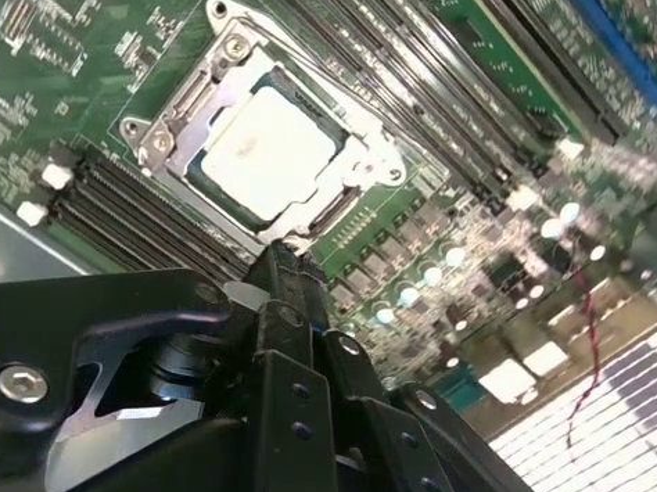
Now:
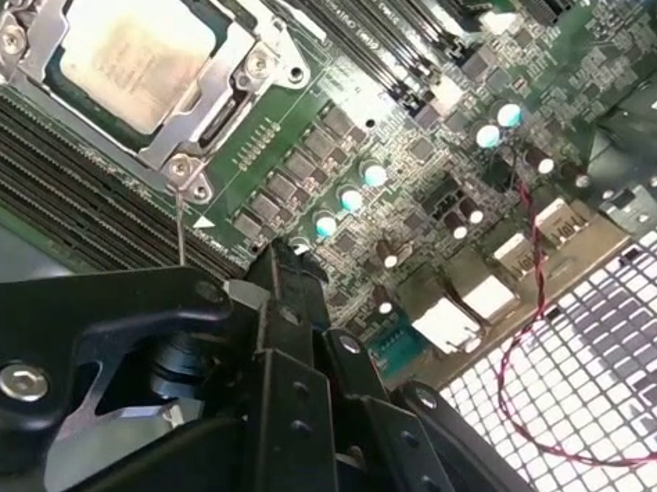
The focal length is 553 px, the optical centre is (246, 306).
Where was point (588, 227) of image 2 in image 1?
[631, 302]
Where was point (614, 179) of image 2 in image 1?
[652, 263]
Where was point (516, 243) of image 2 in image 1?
[568, 312]
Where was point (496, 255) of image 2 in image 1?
[552, 322]
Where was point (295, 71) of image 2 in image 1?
[395, 171]
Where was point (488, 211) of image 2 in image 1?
[547, 287]
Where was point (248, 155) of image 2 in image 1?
[346, 236]
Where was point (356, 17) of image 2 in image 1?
[450, 132]
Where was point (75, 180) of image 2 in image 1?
[195, 252]
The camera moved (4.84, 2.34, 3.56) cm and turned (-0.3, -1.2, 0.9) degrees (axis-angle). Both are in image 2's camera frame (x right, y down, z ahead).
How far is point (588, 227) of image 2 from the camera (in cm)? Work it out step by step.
Same point in image 1: (631, 302)
Lens distortion: small
Corrected for the turn = (631, 302) rotated by (0.3, 1.2, -0.9) degrees = (648, 293)
Disparity in y = 293 − 227 = 66 px
Pixels from centre = 293 − 306 = -13 px
Depth = (focal length × move down − pixels from centre × move ahead) / disparity = (553 × 2.34 − (-13) × 3.56) / 66 = (1294.02 − (-46.28)) / 66 = 1340.3 / 66 = 20.3 cm
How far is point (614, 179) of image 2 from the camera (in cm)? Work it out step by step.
Same point in image 1: (652, 263)
Lens distortion: too large to triangulate
Estimated depth ≈ 19.8 cm
